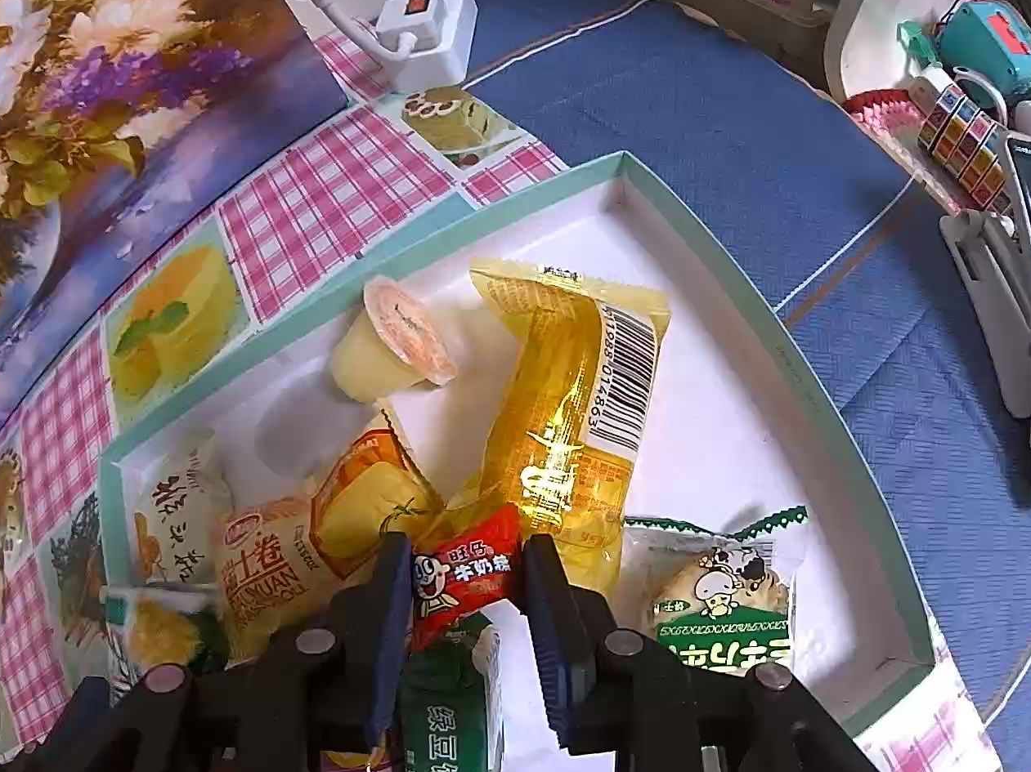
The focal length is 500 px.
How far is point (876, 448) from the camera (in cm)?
14.6
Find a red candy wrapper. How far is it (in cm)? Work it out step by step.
Position in the image: (466, 571)
Edges: (442, 541), (482, 607)
Size in pixels = sqrt((482 - 442)**2 + (607 - 541)**2) = 77 px
True size ~ 1.9 cm
Depth = focal length * true size / size in pixels = 500 * 1.9 / 77 = 12.3 cm
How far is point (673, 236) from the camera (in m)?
0.181
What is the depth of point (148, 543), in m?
0.195
